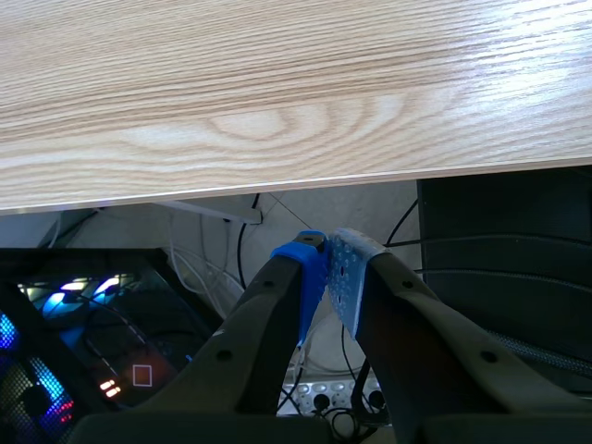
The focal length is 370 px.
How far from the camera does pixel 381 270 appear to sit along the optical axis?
93 mm

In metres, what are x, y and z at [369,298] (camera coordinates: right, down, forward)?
(0.019, 0.018, 0.098)

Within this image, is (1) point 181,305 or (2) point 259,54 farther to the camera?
(1) point 181,305

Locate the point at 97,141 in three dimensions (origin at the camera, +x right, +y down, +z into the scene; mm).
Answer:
(-103, -45, 185)

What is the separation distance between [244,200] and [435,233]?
67.8 cm

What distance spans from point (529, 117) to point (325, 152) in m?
0.083

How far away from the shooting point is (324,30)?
0.163m

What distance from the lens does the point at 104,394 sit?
52.3 centimetres

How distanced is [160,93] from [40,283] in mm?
684

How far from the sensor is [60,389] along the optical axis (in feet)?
1.645

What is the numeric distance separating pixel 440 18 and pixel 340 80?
4.8cm

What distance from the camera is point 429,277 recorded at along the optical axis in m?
0.360

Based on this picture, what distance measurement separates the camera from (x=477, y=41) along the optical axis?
5.86 inches

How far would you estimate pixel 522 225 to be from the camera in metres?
0.339

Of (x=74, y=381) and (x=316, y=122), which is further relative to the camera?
(x=74, y=381)

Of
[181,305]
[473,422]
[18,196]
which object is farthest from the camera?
[181,305]

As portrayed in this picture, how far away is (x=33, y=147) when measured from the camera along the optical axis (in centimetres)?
19.3

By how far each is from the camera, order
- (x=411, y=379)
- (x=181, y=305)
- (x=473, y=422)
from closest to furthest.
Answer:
(x=473, y=422)
(x=411, y=379)
(x=181, y=305)

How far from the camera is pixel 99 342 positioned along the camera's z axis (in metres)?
0.827

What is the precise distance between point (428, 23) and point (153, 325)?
35.77 inches

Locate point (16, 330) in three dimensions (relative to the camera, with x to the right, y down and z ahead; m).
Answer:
(-0.405, 0.145, 0.516)

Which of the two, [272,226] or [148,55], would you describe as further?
[272,226]

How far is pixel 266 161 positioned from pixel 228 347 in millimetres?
111
